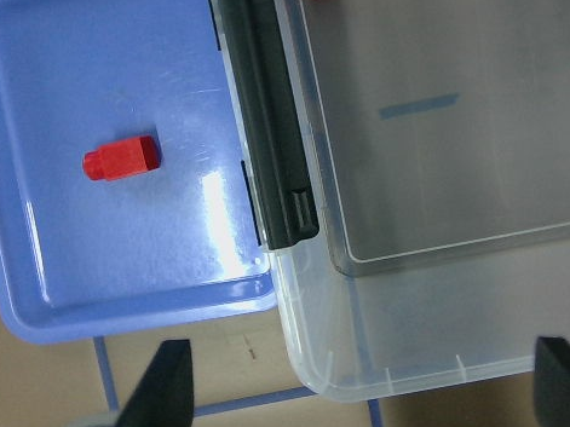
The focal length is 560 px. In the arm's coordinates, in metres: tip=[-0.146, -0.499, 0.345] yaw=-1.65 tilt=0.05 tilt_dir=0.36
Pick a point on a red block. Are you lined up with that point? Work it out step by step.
Red block: pixel (128, 157)
Going straight down, the gripper lands at: (345, 182)
Offset right in the picture ≈ -0.184 m
Offset up in the picture ≈ 0.026 m
Picture right, in the arm's axes = (cos(yaw), sin(yaw)) = (cos(-1.65), sin(-1.65)) = (-0.079, -0.997)
Picture up, in the arm's axes = (-sin(yaw), cos(yaw)) = (0.997, -0.079)
Move = offset right × picture right + offset up × picture up = -0.184 × (-0.079, -0.997) + 0.026 × (0.997, -0.079) = (0.040, 0.181) m
Goal = tip + move = (-0.146, -0.499) + (0.040, 0.181) = (-0.106, -0.318) m
Distance to move = √(0.040² + 0.181²) = 0.185 m
Lined up (within 0.02 m)? 0.185 ≥ 0.02, so no
